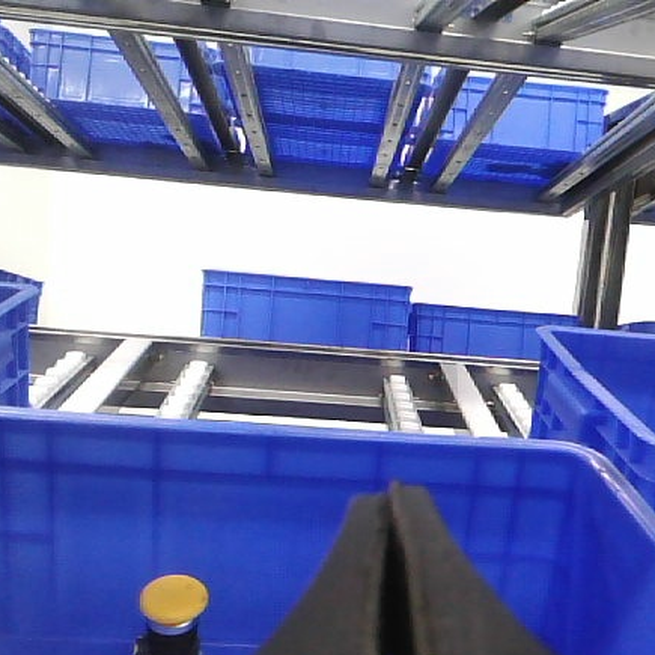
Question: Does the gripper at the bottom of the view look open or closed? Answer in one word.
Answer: Closed

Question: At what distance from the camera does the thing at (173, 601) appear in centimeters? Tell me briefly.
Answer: 41.1 centimeters.

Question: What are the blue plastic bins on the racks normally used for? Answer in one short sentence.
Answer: They are used for storing and moving items.

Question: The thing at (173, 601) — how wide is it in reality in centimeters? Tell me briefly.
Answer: roughly 3.7 centimeters

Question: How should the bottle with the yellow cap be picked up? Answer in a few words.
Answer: Upright, with a gentle, firm grip

